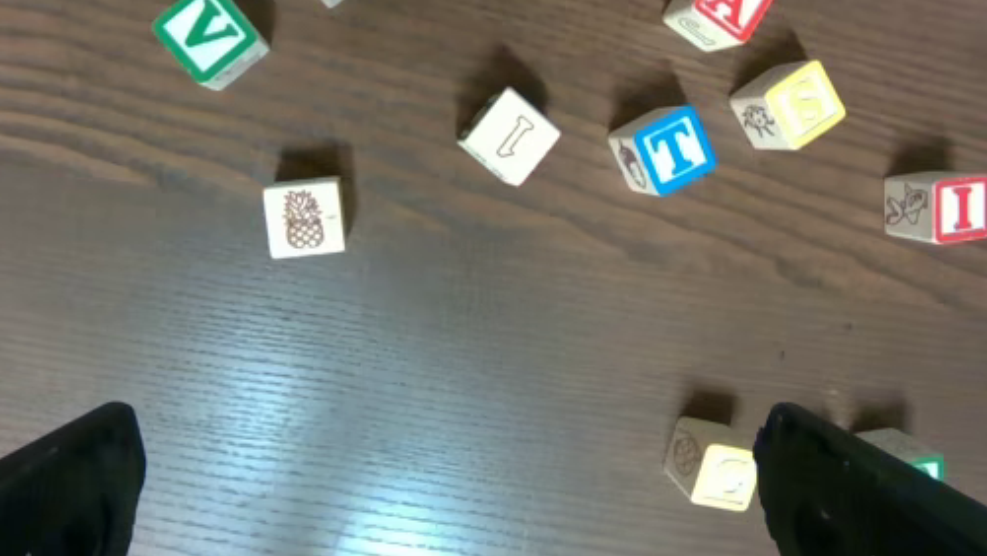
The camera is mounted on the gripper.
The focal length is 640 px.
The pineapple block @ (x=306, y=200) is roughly 0.030 m across.
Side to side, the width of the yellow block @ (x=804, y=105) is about 0.030 m.
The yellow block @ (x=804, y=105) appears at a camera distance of 0.281 m.
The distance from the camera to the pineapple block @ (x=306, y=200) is 0.261 m.
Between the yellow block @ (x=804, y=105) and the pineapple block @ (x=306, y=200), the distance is 0.220 m.
